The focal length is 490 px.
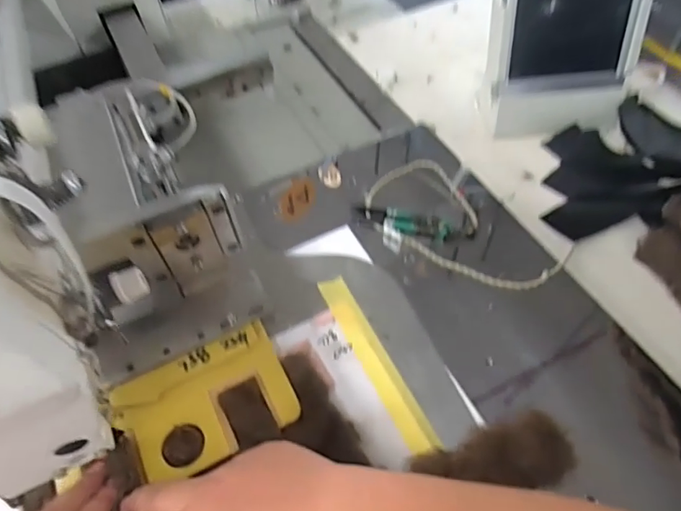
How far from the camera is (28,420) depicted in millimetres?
230

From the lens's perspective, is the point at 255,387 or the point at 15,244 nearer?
the point at 15,244

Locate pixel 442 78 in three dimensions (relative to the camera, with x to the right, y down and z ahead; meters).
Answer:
(0.137, -0.238, 0.659)

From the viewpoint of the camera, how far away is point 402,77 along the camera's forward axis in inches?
25.91

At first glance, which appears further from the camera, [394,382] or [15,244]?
[394,382]

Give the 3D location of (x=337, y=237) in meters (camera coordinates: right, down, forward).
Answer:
(-0.003, -0.018, 0.492)

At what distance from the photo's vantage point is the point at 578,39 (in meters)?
0.545

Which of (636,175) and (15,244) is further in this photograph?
(636,175)

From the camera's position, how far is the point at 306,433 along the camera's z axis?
37.3 centimetres

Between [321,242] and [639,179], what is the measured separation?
0.350 m

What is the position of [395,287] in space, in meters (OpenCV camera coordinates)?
(0.051, 0.030, 0.461)

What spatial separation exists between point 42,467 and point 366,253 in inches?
12.13

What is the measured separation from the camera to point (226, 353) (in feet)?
1.345

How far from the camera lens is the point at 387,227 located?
0.490m

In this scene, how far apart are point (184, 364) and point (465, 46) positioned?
59.0cm

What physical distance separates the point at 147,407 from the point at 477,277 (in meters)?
0.308

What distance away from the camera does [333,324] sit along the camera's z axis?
0.437 metres

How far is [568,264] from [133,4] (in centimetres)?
63.1

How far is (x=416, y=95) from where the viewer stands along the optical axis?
0.643m

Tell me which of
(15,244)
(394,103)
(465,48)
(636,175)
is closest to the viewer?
(15,244)

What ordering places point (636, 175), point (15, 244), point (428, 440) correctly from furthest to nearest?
point (636, 175) → point (428, 440) → point (15, 244)

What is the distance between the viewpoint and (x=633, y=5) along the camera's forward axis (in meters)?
0.521

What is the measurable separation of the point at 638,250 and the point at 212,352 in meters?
0.408
